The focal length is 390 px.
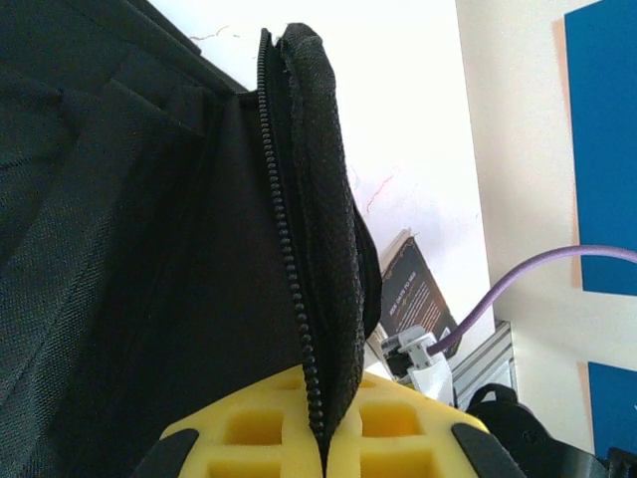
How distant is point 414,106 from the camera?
0.54 metres

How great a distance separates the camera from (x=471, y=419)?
2.57 inches

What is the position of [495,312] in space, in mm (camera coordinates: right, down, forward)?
(341, 143, 755)

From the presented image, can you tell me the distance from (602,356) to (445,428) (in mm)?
741

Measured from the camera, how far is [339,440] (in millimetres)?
61

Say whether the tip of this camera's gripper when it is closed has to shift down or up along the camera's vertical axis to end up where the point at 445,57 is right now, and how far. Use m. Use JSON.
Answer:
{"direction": "up", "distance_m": 0.307}

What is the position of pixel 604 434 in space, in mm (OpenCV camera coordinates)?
(488, 335, 663)

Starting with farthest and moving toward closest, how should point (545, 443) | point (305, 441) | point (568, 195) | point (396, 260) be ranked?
point (568, 195) > point (396, 260) > point (545, 443) > point (305, 441)

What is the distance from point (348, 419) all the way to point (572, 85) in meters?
0.67

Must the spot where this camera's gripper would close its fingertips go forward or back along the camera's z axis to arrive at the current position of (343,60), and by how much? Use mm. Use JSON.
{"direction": "forward", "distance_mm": 356}

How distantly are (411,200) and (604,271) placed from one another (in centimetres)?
33.9

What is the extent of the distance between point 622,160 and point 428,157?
27.4cm

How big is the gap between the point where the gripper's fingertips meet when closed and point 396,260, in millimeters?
416

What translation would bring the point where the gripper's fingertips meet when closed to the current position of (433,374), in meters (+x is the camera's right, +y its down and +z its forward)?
(0.094, 0.079, 0.231)

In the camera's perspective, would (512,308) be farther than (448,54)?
Yes

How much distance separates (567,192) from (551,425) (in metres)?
0.45

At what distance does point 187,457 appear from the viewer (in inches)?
2.23

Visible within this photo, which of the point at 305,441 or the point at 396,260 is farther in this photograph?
the point at 396,260

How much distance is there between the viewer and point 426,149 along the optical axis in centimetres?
55.6

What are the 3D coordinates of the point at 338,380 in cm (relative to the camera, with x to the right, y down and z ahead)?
(0.3, 2.4, 6.5)

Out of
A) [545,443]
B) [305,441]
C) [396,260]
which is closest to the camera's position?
[305,441]

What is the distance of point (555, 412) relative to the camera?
2.359ft

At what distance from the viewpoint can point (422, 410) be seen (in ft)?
0.23

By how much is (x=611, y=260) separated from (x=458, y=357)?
274mm

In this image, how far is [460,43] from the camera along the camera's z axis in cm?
61.2

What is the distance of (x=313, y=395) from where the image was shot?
0.07 meters

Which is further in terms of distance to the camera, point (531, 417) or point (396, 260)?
point (396, 260)
